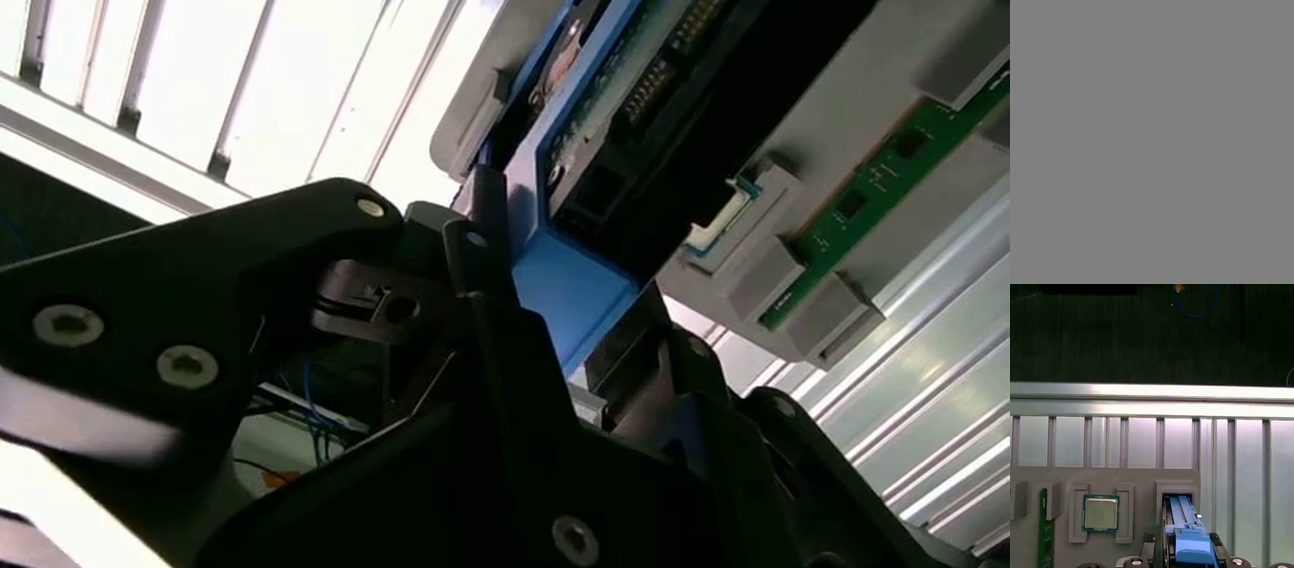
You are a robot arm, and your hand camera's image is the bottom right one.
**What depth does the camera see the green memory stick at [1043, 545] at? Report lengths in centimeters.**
23.9 centimeters

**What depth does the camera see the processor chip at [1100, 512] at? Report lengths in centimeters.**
24.8 centimeters

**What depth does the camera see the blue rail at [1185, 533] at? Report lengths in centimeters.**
13.8 centimeters

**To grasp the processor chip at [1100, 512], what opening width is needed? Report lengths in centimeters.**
3.6 centimeters

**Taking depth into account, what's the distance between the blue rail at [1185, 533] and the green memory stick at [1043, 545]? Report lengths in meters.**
0.173 meters

